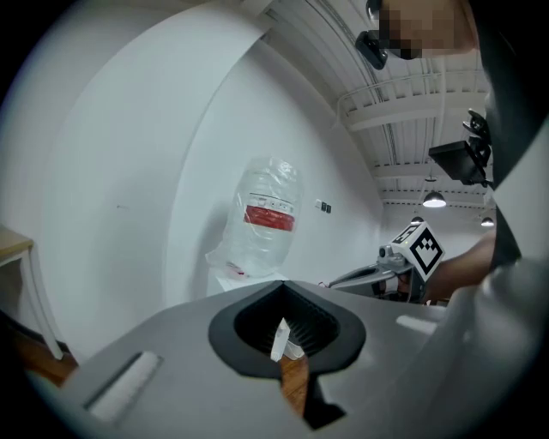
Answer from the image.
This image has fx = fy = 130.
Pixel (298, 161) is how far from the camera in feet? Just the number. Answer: 3.7
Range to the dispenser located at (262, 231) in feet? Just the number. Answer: 1.4
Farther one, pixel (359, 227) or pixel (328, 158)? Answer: pixel (359, 227)
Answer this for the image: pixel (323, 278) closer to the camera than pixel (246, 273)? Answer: no
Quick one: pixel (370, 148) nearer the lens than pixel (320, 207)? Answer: no
